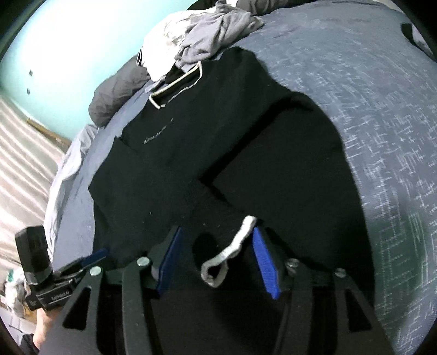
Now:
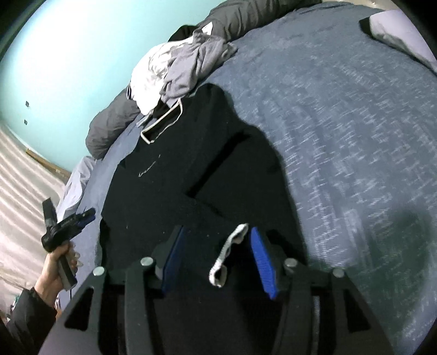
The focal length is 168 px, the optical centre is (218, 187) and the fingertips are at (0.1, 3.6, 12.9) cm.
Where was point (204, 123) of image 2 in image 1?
[233, 89]
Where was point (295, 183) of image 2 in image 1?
[358, 171]
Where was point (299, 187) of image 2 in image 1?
[363, 176]
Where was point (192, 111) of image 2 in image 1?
[215, 76]
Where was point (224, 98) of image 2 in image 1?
[258, 63]
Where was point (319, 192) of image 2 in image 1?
[386, 188]
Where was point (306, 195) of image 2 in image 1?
[371, 187]
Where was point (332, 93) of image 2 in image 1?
[385, 81]
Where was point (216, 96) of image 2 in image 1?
[249, 59]
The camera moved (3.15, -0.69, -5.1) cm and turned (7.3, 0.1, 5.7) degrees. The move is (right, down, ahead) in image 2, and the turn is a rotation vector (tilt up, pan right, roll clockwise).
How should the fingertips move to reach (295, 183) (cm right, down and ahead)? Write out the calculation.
In image 1: (358, 171)
Lens distortion: too large to triangulate
Depth ≈ 14.4 cm
Right of the camera ≈ 7.1 cm
Down from the camera ≈ -0.4 cm
Offset = (right, down, depth) - fingertips = (7.1, -0.4, 14.4) - (0.1, 3.6, 12.9) = (7.0, -4.0, 1.5) cm
Between the fingers? no
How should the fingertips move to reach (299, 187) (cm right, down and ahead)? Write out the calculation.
In image 1: (363, 176)
Lens distortion: too large to triangulate
Depth ≈ 14.0 cm
Right of the camera ≈ 7.3 cm
Down from the camera ≈ 0.0 cm
Offset = (right, down, depth) - fingertips = (7.3, 0.0, 14.0) - (0.1, 3.6, 12.9) = (7.2, -3.6, 1.1) cm
Between the fingers? no
